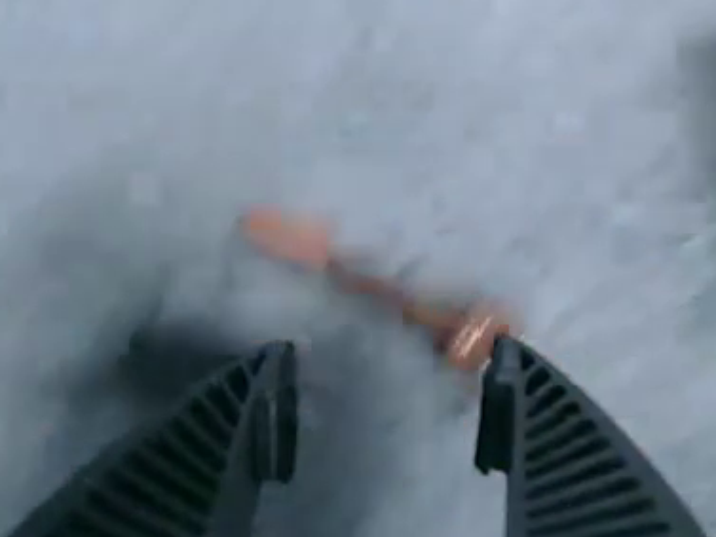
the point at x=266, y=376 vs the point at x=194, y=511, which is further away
the point at x=266, y=376
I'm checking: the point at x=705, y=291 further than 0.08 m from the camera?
yes
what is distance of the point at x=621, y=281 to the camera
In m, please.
0.20 m
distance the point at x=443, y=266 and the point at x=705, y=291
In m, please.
0.06 m
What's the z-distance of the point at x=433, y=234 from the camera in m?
0.21 m
